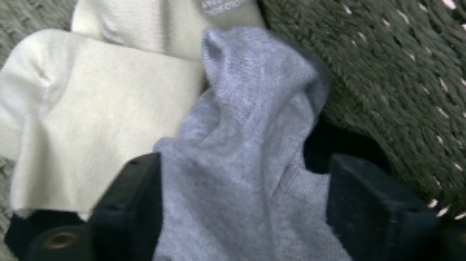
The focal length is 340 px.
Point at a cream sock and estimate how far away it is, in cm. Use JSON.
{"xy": [152, 16], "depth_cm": 14.6}
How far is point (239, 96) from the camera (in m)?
0.12
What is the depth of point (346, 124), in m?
0.18
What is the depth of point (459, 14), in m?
0.09
